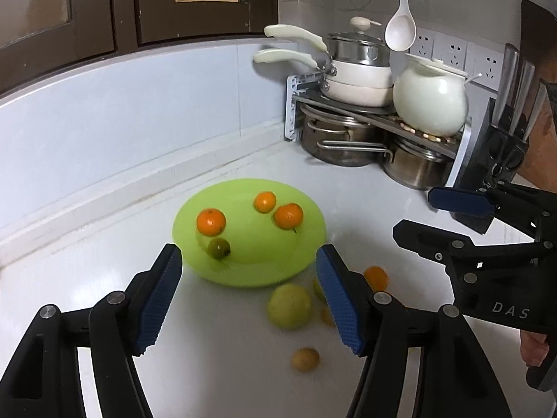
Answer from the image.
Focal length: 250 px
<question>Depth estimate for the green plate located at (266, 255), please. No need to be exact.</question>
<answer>Approx. 33 cm</answer>
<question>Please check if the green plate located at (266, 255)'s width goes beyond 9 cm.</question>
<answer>Yes</answer>
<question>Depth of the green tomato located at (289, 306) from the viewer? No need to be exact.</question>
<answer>Approx. 23 cm</answer>
